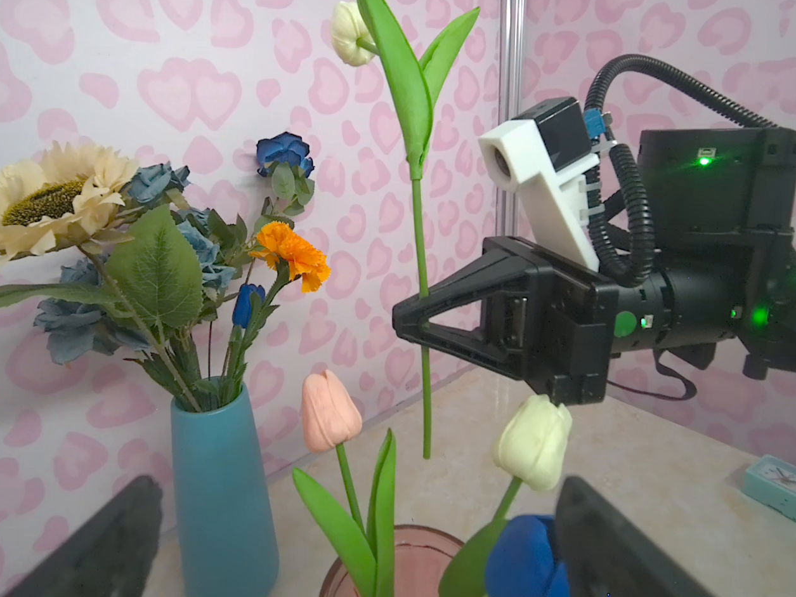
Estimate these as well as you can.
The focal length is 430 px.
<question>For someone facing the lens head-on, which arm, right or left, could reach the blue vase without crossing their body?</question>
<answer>right</answer>
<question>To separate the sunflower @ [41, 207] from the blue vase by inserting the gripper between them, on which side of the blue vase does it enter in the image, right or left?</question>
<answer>left</answer>
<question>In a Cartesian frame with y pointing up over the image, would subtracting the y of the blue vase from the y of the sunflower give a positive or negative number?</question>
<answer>positive</answer>
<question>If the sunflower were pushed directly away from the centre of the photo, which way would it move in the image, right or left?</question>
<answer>left</answer>
